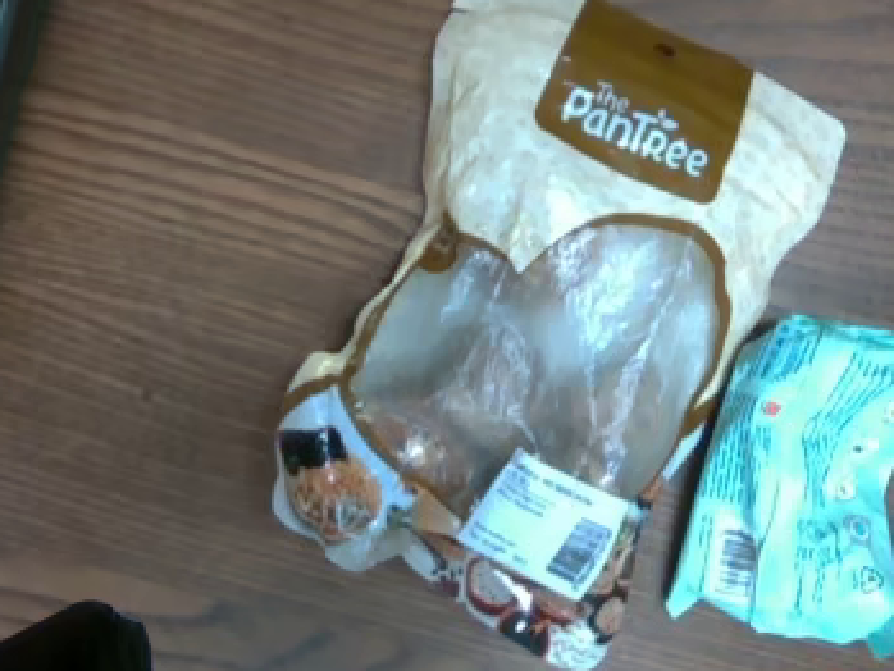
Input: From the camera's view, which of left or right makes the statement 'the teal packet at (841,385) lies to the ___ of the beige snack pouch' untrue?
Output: left
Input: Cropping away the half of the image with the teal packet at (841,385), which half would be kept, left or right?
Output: left
